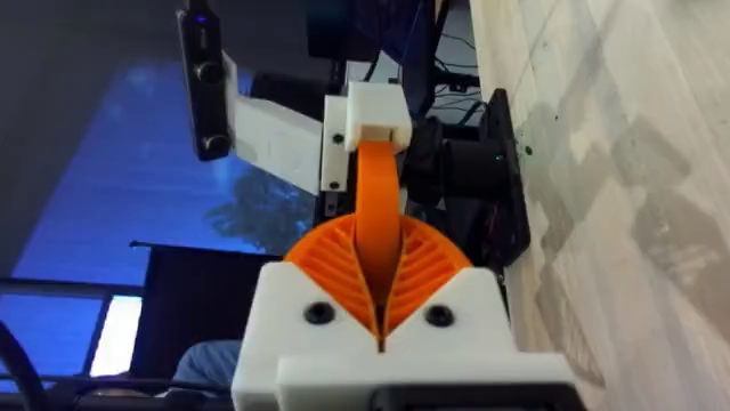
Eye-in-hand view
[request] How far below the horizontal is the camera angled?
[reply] 3°.
